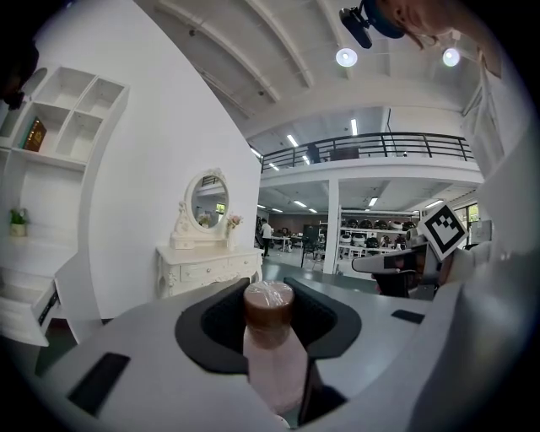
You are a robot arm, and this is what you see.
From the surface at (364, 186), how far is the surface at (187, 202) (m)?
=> 4.32
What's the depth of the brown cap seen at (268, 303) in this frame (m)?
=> 0.07
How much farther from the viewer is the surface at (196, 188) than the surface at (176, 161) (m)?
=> 0.19
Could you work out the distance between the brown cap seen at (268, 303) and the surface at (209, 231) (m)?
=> 1.34
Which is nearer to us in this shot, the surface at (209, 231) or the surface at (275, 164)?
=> surface at (209, 231)
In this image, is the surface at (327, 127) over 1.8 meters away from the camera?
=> yes
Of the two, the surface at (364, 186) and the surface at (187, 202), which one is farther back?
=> surface at (364, 186)
